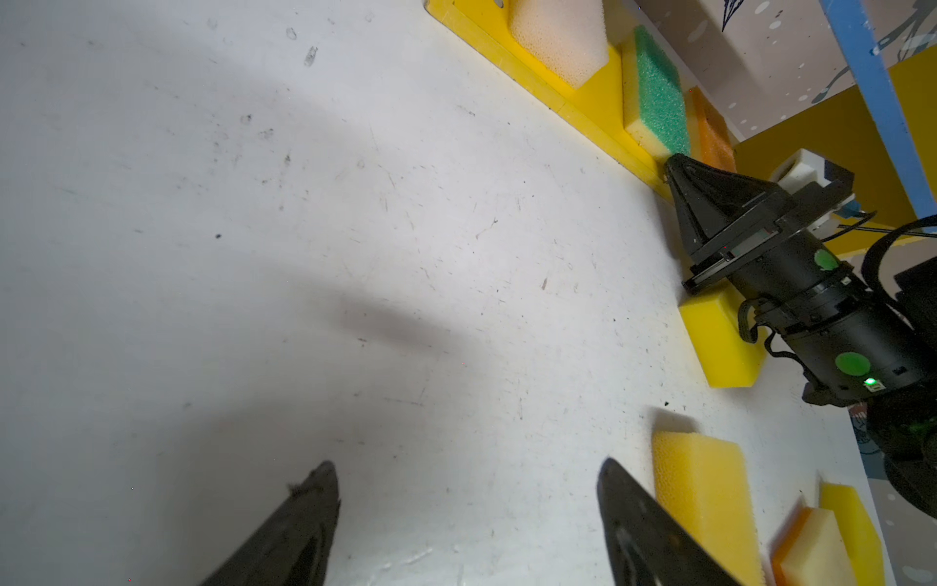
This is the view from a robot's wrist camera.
Of the two objects the white sponge at (558, 29) and the green-topped sponge at (655, 111), which is at the smaller distance from the gripper's fingertips?
white sponge
State which way the yellow sponge at (730, 359) must move sideways for it to be horizontally centred in the photo.
left
If the green-topped sponge at (655, 111) is your reference, is the yellow sponge at (730, 359) up or down in this image?
down
Moving the gripper 6.7 centimetres ahead, are its fingertips left short of the yellow sponge at (730, 359)? Return a boolean.
true
